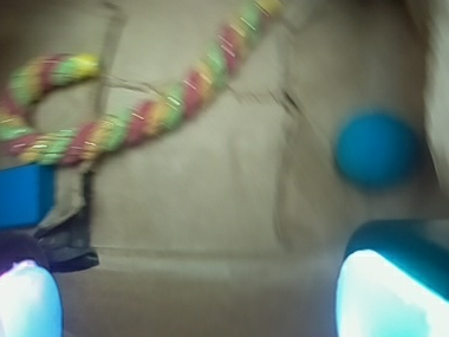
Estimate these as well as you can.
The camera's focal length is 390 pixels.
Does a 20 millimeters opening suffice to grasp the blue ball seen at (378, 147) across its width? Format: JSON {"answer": false}
